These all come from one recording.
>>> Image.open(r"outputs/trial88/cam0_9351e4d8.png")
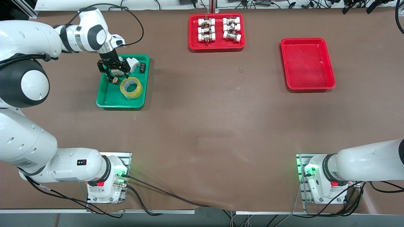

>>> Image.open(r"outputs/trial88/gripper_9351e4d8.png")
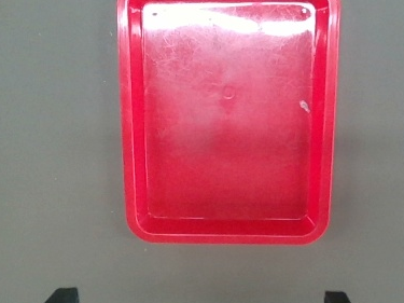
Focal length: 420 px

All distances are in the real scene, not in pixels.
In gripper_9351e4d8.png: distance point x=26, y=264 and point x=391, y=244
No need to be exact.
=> Approximately 0.51 metres.
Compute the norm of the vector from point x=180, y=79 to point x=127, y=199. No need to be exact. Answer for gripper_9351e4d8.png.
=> Approximately 0.17 metres.
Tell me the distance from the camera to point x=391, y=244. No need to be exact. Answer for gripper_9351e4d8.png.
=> Approximately 0.55 metres.
